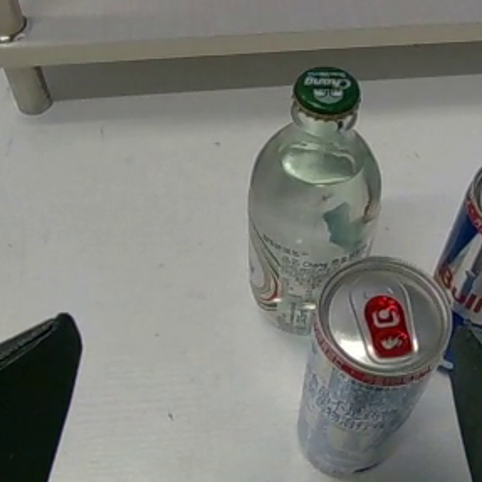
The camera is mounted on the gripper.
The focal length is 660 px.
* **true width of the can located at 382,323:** 4.8 cm
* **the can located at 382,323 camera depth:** 24.7 cm
